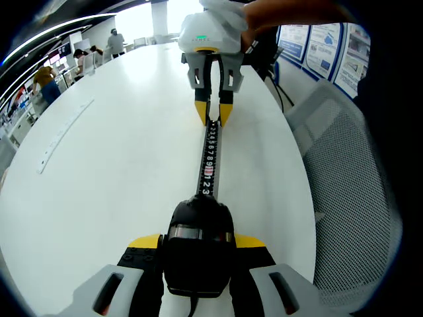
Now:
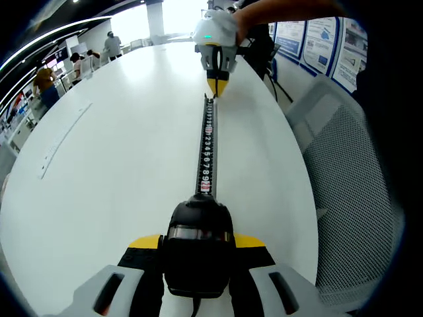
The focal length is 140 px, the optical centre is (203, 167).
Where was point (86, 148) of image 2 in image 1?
[87, 146]
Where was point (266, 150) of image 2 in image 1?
[267, 153]
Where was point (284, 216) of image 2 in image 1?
[283, 219]
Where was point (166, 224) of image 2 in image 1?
[167, 224]
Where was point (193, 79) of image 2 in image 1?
hidden
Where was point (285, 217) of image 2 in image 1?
[284, 219]
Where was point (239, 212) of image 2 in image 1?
[239, 213]
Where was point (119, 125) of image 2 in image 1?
[121, 124]
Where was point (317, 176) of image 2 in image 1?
[316, 179]
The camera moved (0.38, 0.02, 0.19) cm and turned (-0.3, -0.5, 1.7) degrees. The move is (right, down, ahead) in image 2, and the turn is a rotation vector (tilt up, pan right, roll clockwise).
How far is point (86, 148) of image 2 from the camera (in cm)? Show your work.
Match in image 1: (87, 146)
Lens distortion: too large to triangulate
Estimated depth ≈ 21.9 cm
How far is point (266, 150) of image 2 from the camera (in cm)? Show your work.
Match in image 1: (267, 153)
Lens distortion: too large to triangulate
Estimated depth ≈ 22.3 cm
